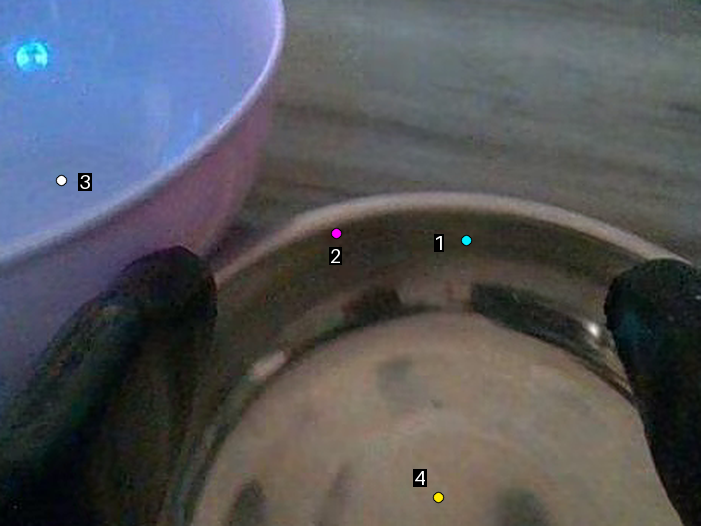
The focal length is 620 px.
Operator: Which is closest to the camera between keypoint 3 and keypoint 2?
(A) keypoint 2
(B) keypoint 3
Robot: A
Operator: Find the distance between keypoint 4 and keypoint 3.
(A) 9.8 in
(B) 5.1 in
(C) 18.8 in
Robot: B
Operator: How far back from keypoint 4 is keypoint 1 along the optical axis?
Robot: 0.9 in.
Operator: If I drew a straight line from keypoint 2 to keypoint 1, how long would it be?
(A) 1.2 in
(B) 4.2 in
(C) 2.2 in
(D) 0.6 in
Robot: A
